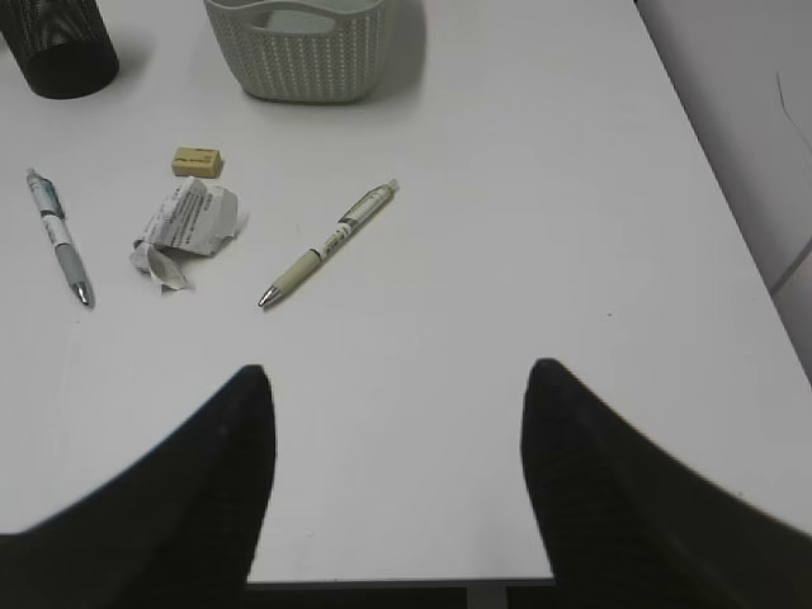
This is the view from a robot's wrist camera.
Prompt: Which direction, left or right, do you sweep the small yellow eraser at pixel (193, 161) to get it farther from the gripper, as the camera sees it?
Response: left

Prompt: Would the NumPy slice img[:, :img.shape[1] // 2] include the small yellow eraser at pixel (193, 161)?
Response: yes

